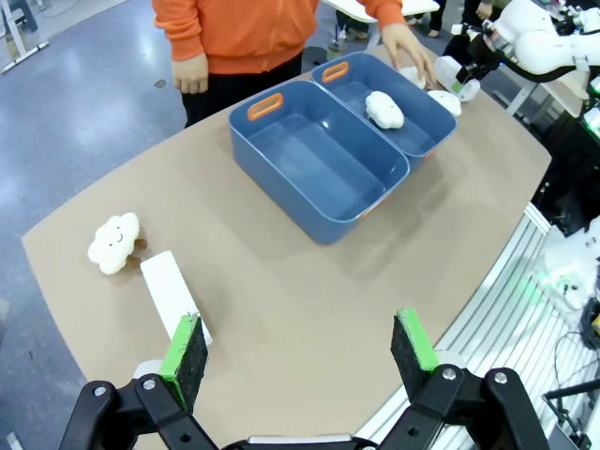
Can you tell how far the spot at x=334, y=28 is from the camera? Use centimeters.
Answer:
242.1 centimeters from the camera.
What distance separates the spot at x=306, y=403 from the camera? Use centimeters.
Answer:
The camera is 44.0 centimeters from the spot at x=306, y=403.
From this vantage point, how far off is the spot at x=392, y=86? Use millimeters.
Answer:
Estimated at 709 millimeters.
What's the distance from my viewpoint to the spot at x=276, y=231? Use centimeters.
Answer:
Roughly 55.7 centimeters.
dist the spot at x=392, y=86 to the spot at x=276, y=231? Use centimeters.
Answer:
They're about 43.9 centimeters apart.
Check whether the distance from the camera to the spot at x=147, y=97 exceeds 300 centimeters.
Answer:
no
